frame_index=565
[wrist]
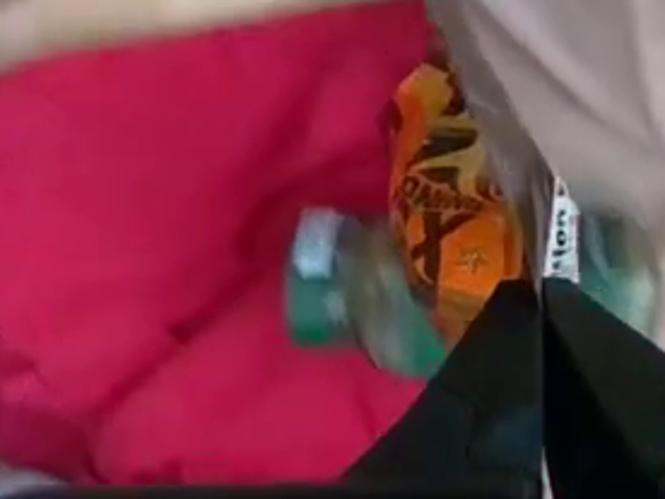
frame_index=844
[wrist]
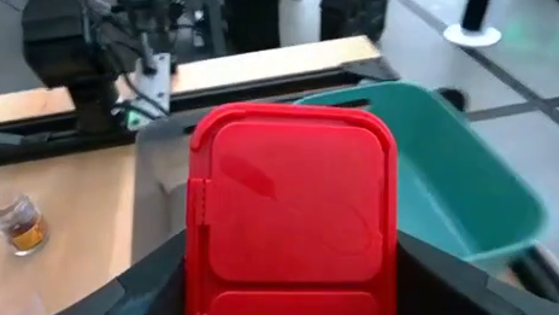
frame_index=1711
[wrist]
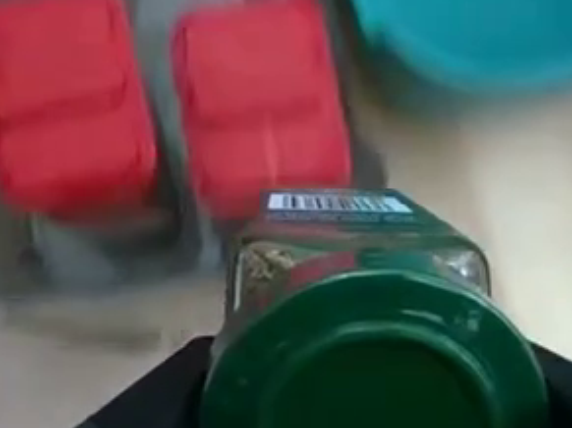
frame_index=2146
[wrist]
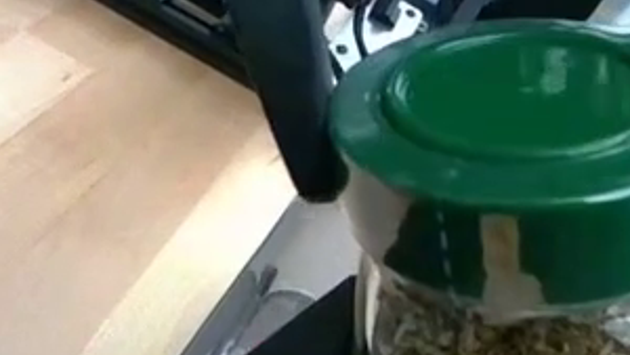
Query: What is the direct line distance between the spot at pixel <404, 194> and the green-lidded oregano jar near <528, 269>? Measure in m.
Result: 0.014
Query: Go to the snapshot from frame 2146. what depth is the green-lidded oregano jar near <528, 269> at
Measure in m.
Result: 0.065
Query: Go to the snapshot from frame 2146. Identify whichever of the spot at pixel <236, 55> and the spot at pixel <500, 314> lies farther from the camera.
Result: spot at pixel <236, 55>
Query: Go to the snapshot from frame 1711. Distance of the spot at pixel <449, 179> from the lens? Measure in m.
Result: 0.286
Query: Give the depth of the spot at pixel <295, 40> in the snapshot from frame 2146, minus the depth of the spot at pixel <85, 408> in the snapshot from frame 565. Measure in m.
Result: -0.213
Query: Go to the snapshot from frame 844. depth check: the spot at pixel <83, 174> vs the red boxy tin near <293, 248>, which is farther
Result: spot at pixel <83, 174>
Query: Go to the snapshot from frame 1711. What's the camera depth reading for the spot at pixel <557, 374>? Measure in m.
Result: 0.087
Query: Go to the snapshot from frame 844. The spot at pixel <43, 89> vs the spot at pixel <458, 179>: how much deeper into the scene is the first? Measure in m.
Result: 0.259
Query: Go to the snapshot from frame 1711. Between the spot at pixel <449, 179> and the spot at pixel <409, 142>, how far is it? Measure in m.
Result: 0.024
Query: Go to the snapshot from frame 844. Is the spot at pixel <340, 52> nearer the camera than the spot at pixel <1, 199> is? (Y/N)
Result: N.
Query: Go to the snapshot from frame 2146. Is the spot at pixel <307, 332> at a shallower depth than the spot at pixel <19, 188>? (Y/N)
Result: Y.
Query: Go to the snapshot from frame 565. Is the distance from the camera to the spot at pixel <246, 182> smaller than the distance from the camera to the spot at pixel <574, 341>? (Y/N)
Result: N.
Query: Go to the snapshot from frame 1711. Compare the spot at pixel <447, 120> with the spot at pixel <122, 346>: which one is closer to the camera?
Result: spot at pixel <122, 346>
